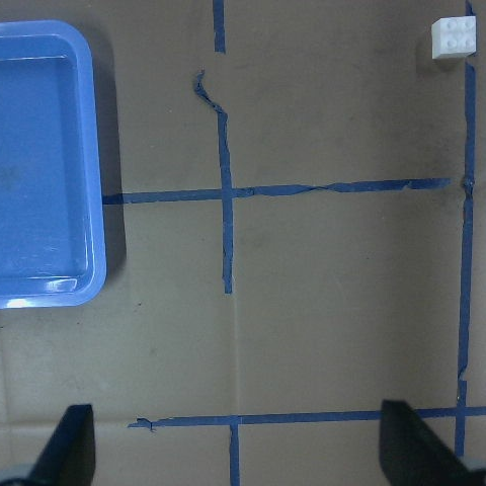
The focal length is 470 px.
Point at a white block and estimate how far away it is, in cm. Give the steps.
Pixel: (453, 32)
Opposite edges: (433, 38), (475, 36)
Size in pixels = sqrt((475 - 433)^2 + (38 - 36)^2) = 42 px
Physical size ≈ 3.7 cm
Depth = focal length * physical size / size in pixels = 470 * 3.7 / 42 = 41.4 cm
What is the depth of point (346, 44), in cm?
44.9
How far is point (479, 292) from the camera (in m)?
0.478
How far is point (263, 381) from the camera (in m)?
0.495
